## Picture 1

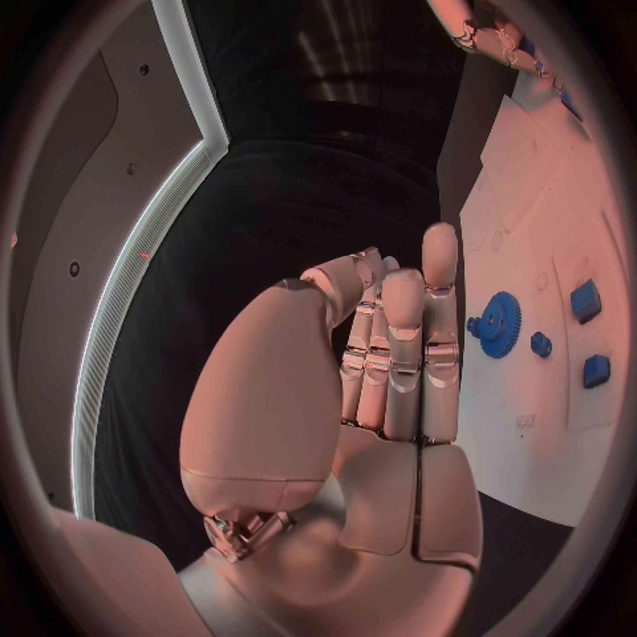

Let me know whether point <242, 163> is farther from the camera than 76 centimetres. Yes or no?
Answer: Yes
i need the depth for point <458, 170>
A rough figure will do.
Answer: ~30 centimetres
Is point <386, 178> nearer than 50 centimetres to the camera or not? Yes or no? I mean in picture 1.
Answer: No
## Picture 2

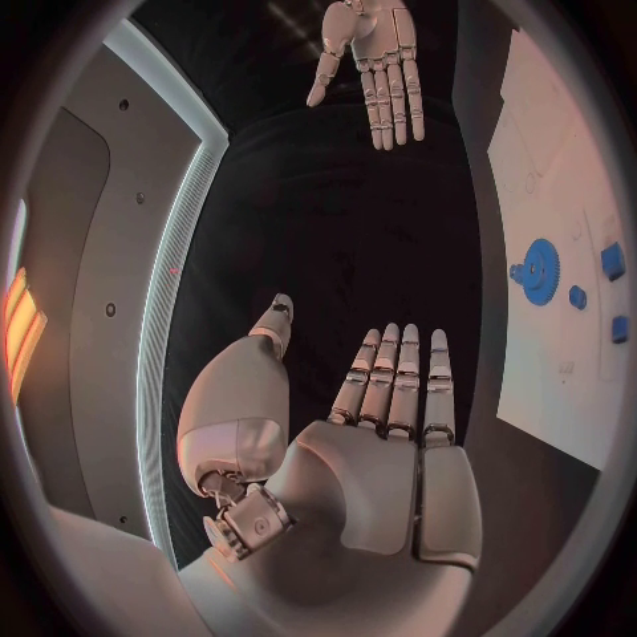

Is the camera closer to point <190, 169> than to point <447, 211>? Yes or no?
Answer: No
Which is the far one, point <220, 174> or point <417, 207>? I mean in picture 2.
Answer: Point <220, 174>
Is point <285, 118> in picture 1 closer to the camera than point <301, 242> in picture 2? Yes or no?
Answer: No
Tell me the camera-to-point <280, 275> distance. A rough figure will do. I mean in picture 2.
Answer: ~69 centimetres
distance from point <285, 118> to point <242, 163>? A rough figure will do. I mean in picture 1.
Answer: ~39 centimetres
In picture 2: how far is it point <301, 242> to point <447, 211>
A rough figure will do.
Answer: ~55 centimetres
